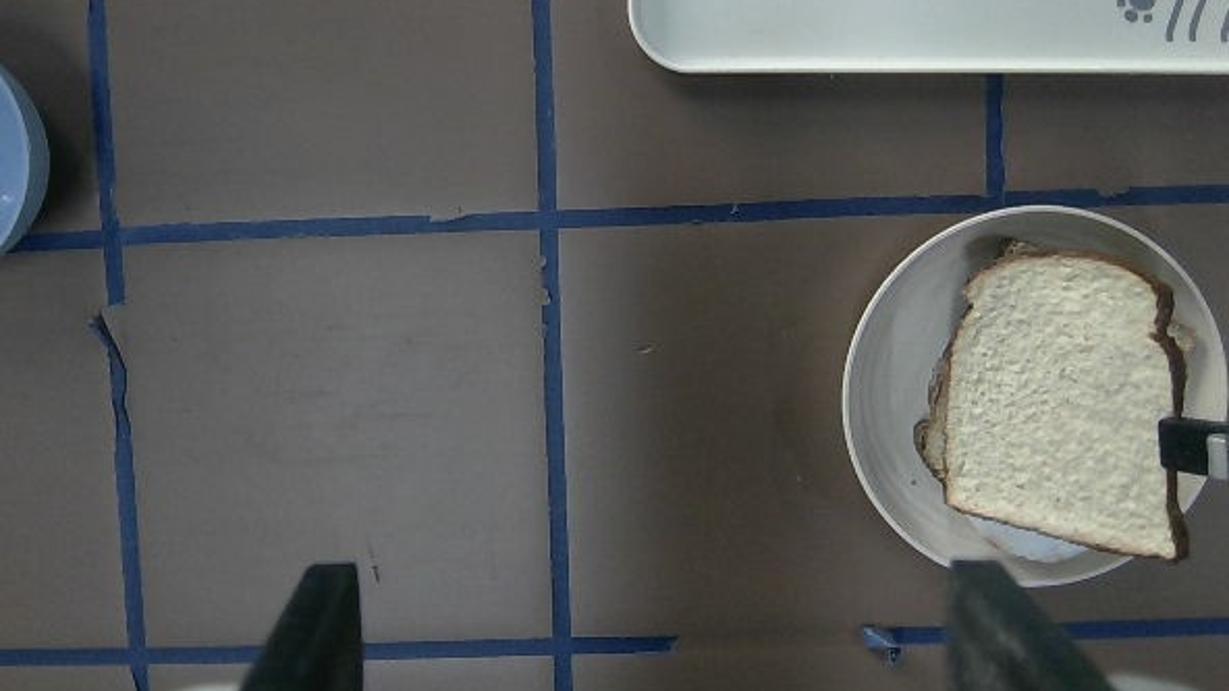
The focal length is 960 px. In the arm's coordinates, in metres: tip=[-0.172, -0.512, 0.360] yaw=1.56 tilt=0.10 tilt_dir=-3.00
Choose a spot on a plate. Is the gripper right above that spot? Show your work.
Plate: pixel (887, 366)
Spot straight below the gripper: (609, 337)
Gap right in the image: about 0.148 m
Gap up in the image: about -0.016 m
Image right, in the arm's axes = (cos(yaw), sin(yaw)) = (cos(1.56), sin(1.56)) = (0.011, 1.000)
Image up, in the arm's axes = (-sin(yaw), cos(yaw)) = (-1.000, 0.011)
Move = gap right * image right + gap up * image up = 0.148 * (0.011, 1.000) + (-0.016) * (-1.000, 0.011) = (0.018, 0.148) m
New position = tip + move = (-0.172, -0.512) + (0.018, 0.148) = (-0.154, -0.364) m
Length of the move = sqrt(0.018^2 + 0.148^2) = 0.149 m
Lined up (within 0.02 m)? 0.149 >= 0.02, so no
